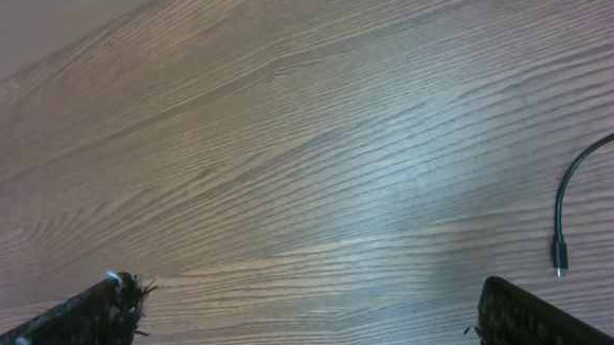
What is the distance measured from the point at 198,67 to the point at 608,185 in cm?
45.6

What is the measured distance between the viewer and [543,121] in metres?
0.31

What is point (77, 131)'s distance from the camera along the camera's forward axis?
1.715ft

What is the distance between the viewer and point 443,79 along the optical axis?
338 mm

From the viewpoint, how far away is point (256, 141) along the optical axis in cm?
41.2

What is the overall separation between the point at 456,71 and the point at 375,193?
0.479ft

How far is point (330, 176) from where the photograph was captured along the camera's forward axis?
14.83 inches

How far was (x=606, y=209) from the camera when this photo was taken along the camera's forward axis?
0.29 m

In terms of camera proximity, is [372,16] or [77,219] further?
[77,219]

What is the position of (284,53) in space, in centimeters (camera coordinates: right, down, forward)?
(-2.6, -14.0, 40.2)

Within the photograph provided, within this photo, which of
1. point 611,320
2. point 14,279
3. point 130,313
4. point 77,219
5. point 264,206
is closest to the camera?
point 130,313

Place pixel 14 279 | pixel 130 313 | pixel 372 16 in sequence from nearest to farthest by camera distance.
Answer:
1. pixel 130 313
2. pixel 372 16
3. pixel 14 279

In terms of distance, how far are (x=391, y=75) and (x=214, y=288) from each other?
32.4 cm

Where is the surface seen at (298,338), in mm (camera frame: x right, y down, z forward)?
(-10, 184, 384)

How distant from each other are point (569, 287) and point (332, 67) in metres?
0.31

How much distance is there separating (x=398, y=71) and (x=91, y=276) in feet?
1.65

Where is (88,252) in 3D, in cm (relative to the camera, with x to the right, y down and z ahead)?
(-31.7, 11.6, 50.4)

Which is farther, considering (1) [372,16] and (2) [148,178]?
(2) [148,178]

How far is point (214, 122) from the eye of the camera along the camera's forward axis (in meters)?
0.43

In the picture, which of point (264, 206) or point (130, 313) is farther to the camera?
point (264, 206)

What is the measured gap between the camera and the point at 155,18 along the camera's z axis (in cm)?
47.6

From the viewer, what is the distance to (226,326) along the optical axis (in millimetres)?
418

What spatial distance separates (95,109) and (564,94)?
585 mm
